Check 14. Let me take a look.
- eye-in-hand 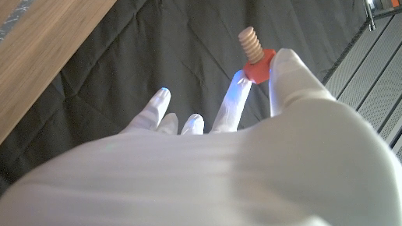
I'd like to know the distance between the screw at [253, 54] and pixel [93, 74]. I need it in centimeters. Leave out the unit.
52.3
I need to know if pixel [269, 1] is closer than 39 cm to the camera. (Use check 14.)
No
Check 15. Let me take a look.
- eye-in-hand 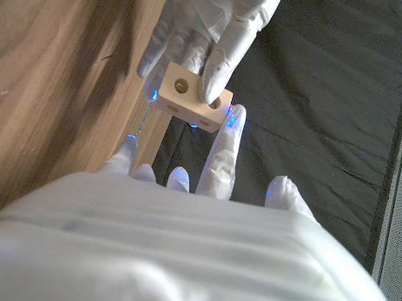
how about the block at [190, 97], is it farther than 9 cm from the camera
Yes
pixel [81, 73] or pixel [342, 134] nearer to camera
pixel [81, 73]
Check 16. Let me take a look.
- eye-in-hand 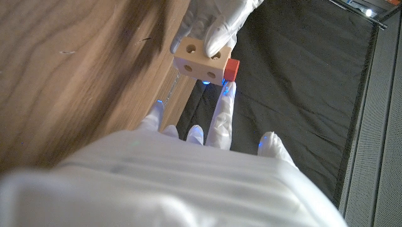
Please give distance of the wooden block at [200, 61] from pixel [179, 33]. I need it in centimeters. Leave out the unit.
11.8
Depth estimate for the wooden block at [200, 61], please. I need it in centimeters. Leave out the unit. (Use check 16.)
15.5
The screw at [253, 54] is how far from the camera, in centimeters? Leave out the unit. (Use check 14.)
12.7
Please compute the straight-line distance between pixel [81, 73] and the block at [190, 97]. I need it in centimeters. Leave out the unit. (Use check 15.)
11.1
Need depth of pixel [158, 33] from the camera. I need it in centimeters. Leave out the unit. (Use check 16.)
24.2
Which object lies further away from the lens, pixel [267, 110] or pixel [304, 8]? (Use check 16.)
pixel [304, 8]
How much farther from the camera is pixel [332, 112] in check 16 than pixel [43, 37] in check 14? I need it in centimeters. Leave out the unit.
40.2
